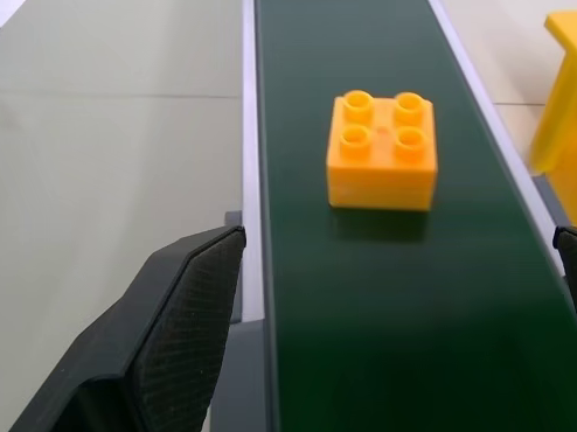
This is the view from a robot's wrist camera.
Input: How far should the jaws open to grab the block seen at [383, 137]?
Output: Around 3.0 cm
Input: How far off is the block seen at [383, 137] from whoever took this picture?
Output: Around 13.3 cm
